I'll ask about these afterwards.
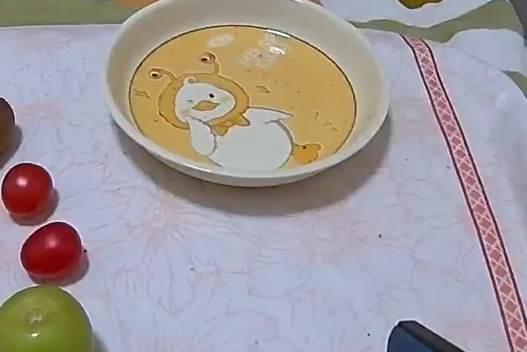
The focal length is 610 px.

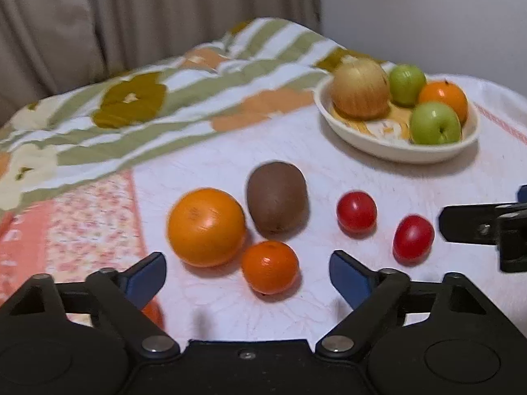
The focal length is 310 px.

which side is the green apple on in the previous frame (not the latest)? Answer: left
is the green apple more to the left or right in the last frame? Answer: right
